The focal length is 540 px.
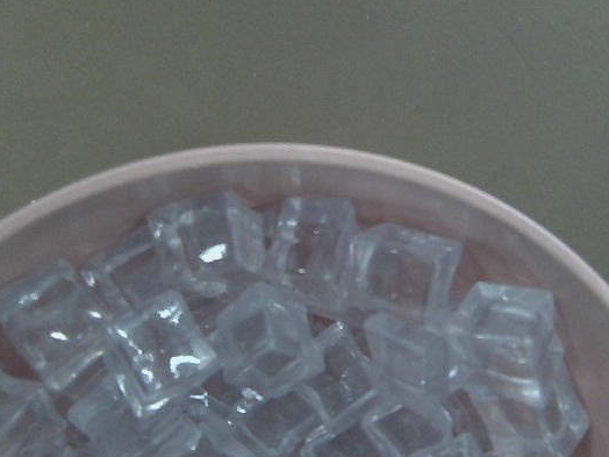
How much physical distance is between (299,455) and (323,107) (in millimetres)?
125

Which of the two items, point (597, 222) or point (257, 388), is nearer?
point (257, 388)

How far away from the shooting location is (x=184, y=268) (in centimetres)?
13.9

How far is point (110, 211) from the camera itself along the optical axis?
13.0 centimetres

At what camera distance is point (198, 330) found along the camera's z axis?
14.3 centimetres

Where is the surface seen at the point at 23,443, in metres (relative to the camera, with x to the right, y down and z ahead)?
(-0.071, 0.054, 0.138)

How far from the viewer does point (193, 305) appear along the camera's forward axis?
14.3 cm

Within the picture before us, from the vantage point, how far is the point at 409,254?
136 mm

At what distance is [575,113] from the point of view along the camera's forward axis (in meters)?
0.215

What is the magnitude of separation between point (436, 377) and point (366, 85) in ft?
0.386

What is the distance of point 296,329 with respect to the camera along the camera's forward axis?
5.84 inches

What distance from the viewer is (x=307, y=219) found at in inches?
5.48

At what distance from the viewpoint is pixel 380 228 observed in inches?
5.42

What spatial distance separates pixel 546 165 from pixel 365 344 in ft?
0.382

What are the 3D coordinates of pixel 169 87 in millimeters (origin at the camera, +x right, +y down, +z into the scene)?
(-51, -53, 206)

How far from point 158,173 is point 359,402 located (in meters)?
0.085

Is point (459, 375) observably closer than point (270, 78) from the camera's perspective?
Yes

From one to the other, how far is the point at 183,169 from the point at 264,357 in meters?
0.058

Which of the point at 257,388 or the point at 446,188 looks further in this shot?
the point at 446,188

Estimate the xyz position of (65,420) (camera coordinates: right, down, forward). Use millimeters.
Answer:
(-62, 50, 143)

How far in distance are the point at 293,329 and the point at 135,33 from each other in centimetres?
13.0
